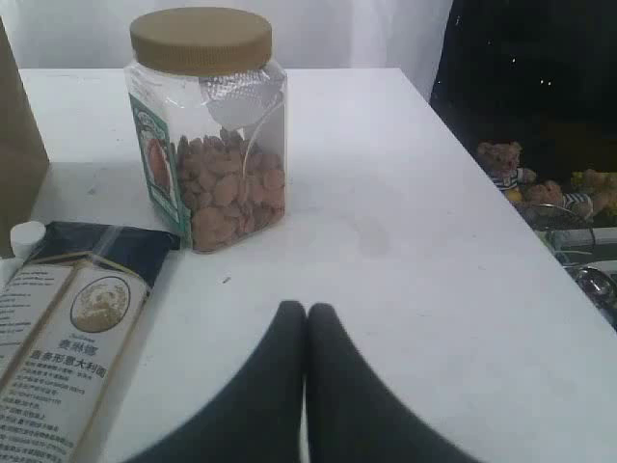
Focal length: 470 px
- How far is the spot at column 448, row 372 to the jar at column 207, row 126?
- They're about 0.214 m apart.
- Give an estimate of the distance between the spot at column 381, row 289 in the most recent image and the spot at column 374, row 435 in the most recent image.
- Approximately 0.283 m.
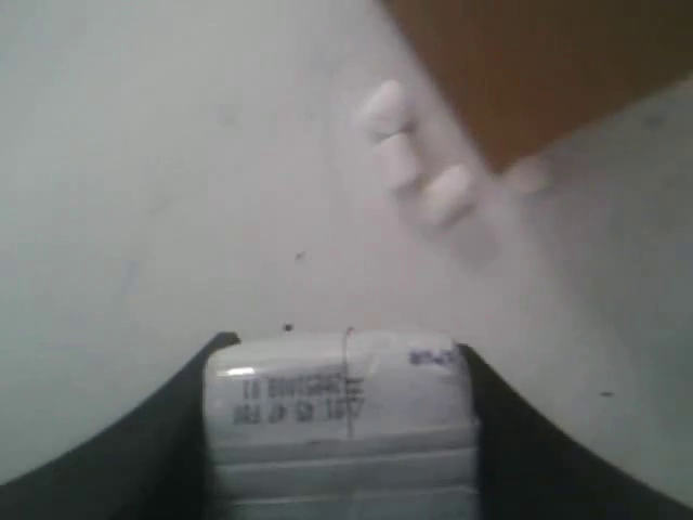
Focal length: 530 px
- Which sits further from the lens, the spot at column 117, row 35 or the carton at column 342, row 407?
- The more distant is the spot at column 117, row 35.
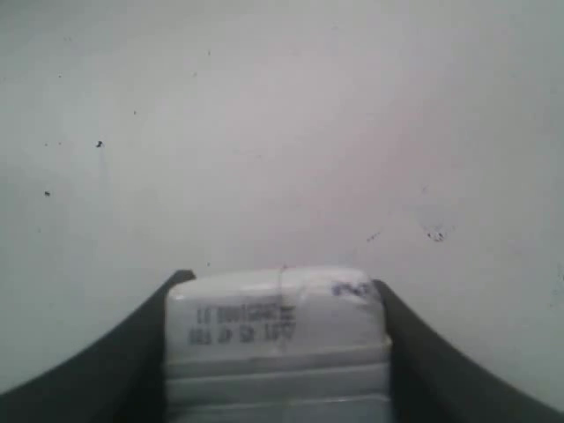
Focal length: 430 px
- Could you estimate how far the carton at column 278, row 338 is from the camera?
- Somewhere near 0.084 m.
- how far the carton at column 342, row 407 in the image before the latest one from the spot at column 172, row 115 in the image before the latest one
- Best guess: 0.291 m.
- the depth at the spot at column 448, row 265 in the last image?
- The spot at column 448, row 265 in the last image sits about 0.176 m away.
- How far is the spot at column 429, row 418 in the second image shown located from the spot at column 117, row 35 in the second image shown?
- 0.332 m or so.
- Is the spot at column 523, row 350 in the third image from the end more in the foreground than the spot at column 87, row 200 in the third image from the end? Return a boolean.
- true
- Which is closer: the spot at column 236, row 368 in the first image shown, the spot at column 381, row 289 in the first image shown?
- Should be the spot at column 236, row 368 in the first image shown.
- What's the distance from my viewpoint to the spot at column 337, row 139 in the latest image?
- It's about 0.196 m away.
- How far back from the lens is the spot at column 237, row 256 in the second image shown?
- Roughly 0.326 m from the viewpoint.
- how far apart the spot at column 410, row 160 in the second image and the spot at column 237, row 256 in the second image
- About 0.123 m apart.
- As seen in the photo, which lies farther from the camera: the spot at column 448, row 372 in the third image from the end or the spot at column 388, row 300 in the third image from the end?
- The spot at column 388, row 300 in the third image from the end is the farther one.
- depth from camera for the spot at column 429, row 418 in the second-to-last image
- The depth is 0.080 m.
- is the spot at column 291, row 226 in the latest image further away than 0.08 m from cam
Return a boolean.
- true
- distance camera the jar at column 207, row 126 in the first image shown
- Roughly 0.308 m from the viewpoint.
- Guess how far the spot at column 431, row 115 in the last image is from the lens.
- I'd estimate 0.191 m.
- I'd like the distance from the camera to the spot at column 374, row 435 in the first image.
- 0.066 m or so.
